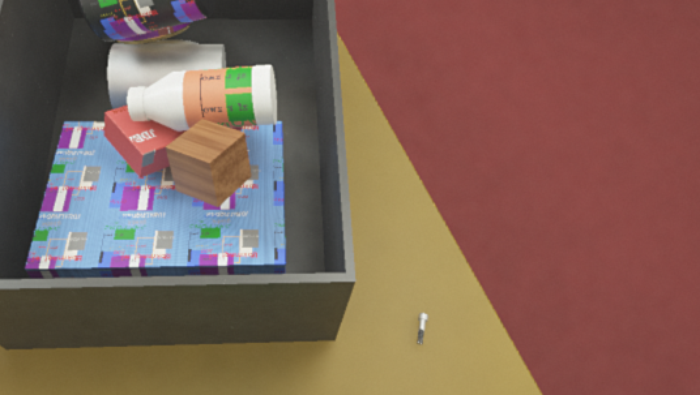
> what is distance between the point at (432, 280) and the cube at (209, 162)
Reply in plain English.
Measured point to point, the point at (432, 280) and the cube at (209, 162) are 273 mm apart.
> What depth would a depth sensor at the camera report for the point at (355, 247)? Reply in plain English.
From where the picture was taken, the point at (355, 247) is about 658 mm away.
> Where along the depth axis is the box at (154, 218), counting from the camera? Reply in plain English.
The z-distance from the camera to the box at (154, 218) is 563 mm.
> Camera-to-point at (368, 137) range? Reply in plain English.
The z-distance from the camera to the point at (368, 137) is 718 mm.
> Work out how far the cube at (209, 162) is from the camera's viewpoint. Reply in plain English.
The camera depth at the cube at (209, 162) is 487 mm.
